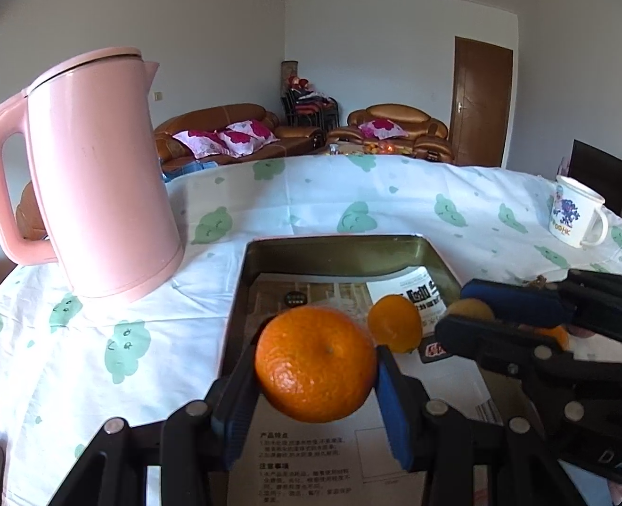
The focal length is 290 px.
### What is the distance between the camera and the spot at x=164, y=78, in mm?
2201 millimeters

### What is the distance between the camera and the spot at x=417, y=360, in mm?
175 millimeters

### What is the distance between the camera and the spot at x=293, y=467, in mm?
116 millimeters

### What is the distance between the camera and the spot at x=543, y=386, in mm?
62 millimeters

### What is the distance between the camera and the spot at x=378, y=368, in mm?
101 millimeters

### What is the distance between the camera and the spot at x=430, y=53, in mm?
3121 millimeters

